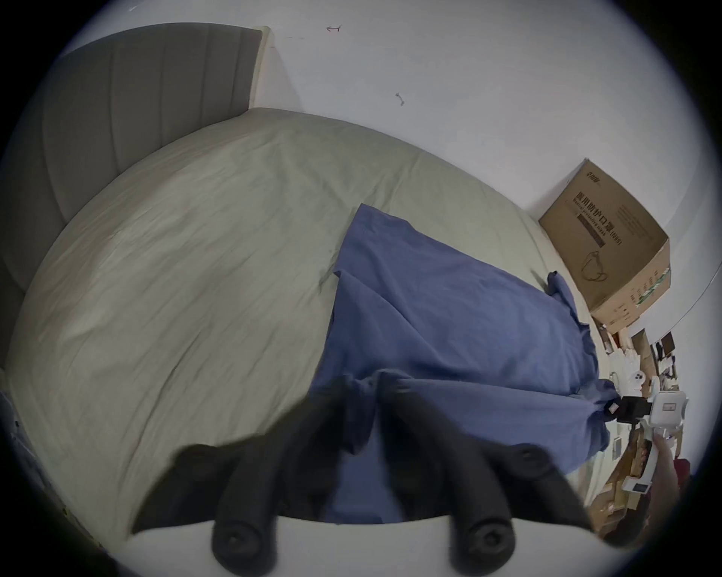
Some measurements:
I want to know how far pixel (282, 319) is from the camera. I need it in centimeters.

17.4 centimetres

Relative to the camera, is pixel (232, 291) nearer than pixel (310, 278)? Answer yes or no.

Yes

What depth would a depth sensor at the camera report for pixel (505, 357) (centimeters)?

22.8 centimetres

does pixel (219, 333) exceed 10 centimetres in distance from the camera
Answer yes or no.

Yes

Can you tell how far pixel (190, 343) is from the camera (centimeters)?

13.5 centimetres

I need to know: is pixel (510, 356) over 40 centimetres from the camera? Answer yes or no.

No

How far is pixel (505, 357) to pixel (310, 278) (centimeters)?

25.9 centimetres

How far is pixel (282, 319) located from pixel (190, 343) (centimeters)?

8.4 centimetres

